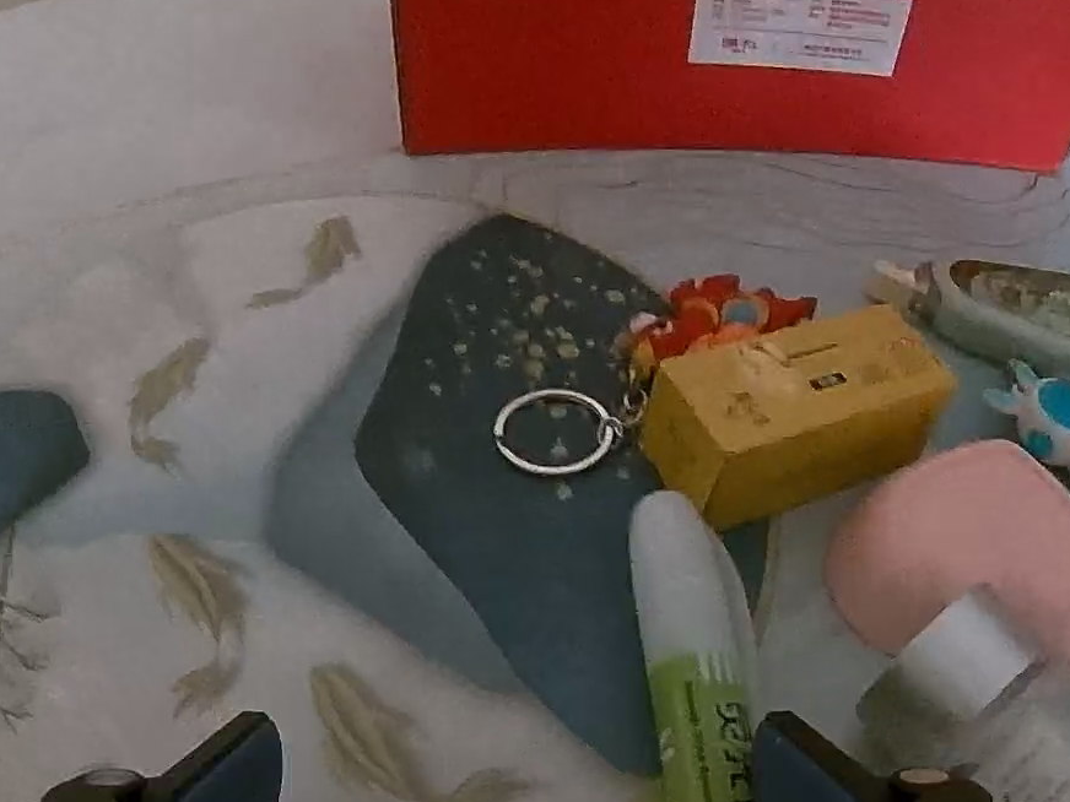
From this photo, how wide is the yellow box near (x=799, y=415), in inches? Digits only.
1.7

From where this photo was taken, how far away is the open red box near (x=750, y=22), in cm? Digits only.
27.8

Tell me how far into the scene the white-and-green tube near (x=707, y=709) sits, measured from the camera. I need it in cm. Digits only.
16.7

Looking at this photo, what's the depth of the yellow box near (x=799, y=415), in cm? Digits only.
19.6

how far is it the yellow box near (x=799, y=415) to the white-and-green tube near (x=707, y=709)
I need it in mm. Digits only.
71

